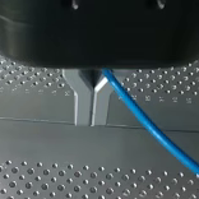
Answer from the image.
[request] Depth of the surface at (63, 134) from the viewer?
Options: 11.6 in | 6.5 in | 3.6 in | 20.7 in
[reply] 20.7 in
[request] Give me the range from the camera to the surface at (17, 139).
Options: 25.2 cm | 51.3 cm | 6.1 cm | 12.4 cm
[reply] 51.3 cm
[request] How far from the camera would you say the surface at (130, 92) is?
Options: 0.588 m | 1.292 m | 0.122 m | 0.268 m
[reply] 0.588 m
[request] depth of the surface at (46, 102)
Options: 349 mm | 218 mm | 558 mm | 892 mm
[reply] 558 mm
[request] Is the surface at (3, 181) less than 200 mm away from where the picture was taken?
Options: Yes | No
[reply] No
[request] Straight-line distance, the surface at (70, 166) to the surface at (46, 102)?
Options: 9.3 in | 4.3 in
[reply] 4.3 in
